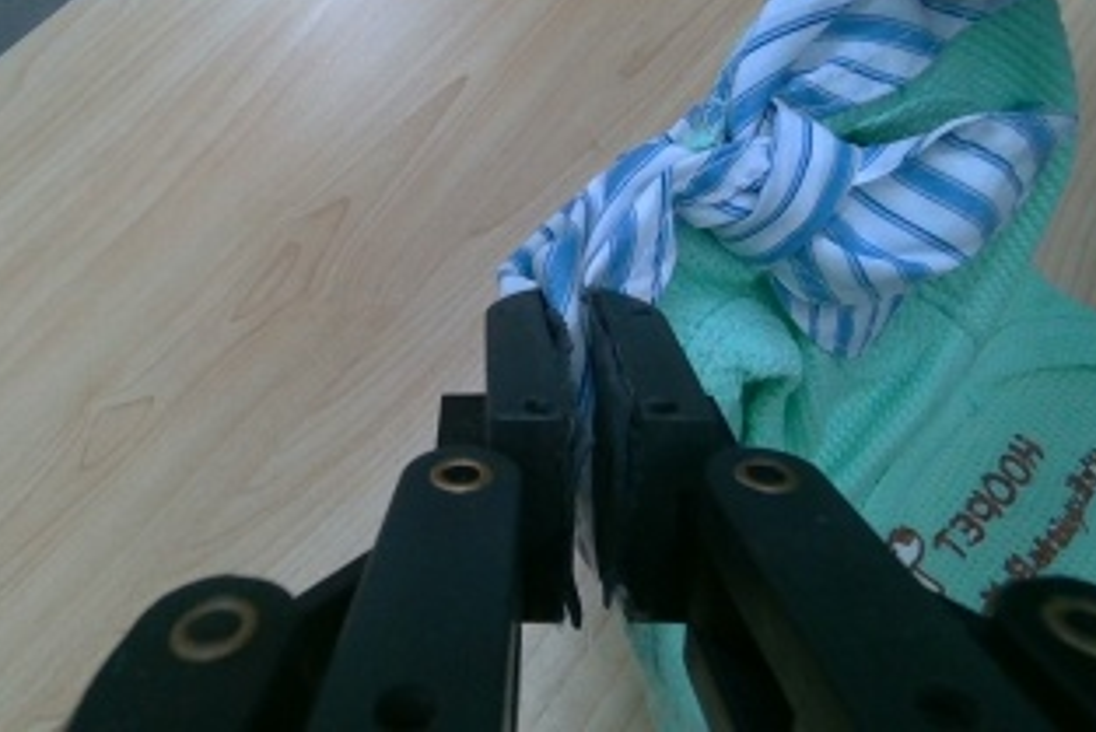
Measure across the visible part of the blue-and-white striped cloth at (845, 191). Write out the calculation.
Actual size ≈ 4.4 cm
Opposite edges: (719, 78), (938, 275)
Size in the image = √((938 − 719)² + (275 − 78)²) = 295 px
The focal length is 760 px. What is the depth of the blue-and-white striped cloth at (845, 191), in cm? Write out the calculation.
Distance = focal length × actual size ÷ size in the image = 760 × 4.4 ÷ 295 = 11.3 cm
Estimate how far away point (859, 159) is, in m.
0.107
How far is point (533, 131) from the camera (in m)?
0.291
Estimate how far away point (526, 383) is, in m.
0.082
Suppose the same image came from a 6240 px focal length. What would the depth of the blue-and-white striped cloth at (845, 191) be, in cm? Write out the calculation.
Distance = focal length × actual size ÷ size in the image = 6240 × 4.4 ÷ 295 = 93.1 cm
